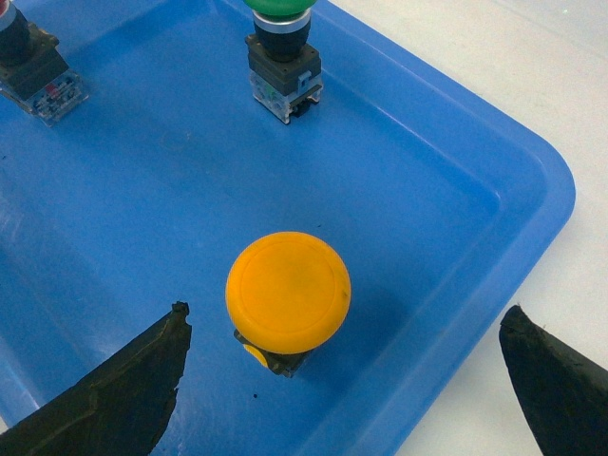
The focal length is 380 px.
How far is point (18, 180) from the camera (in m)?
0.216
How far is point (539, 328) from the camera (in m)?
0.089
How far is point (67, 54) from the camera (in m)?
0.257
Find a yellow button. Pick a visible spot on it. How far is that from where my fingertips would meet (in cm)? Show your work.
Where the fingertips would meet: pixel (342, 321), depth ≈ 10.1 cm
Yellow button: pixel (287, 292), depth ≈ 11.4 cm
Forward = object depth - fingertip depth = 11.4 - 10.1 = 1.3 cm
Right of the fingertips ≈ -1.5 cm
Down from the fingertips ≈ -0.6 cm
Total distance = sqrt(forward^2 + right^2 + down^2) = sqrt(1.3^2 + (-1.5)^2 + (-0.6)^2) = 2.1 cm
